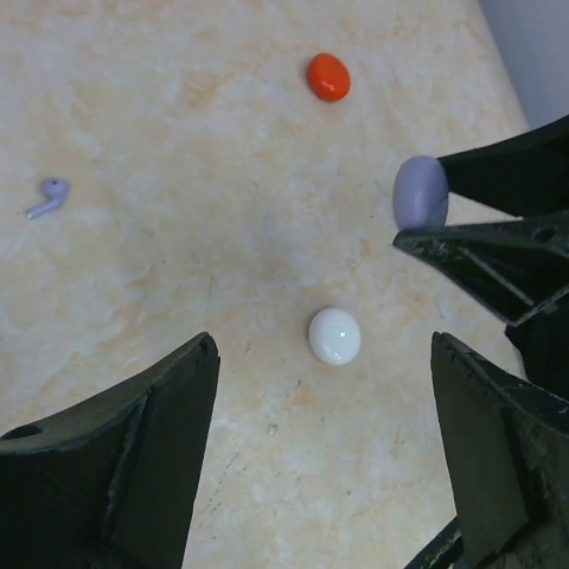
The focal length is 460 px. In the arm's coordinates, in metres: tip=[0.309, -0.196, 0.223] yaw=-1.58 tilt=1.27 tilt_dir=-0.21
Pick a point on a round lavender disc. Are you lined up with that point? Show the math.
Round lavender disc: at (420, 186)
Where the gripper would land, going straight down: (162, 400)
Gap right in the image ≈ 0.079 m
Gap up in the image ≈ 0.101 m
Image right, in the arm's axes = (cos(yaw), sin(yaw)) = (cos(-1.58), sin(-1.58)) = (-0.009, -1.000)
Image up, in the arm's axes = (-sin(yaw), cos(yaw)) = (1.000, -0.009)
Move = gap right × image right + gap up × image up = 0.079 × (-0.009, -1.000) + 0.101 × (1.000, -0.009) = (0.100, -0.080) m
New position = tip + move = (0.309, -0.196) + (0.100, -0.080) = (0.409, -0.276) m
Length of the move = √(0.100² + (-0.080)²) = 0.128 m
Lined up (within 0.02 m)? 0.128 ≥ 0.02, so no
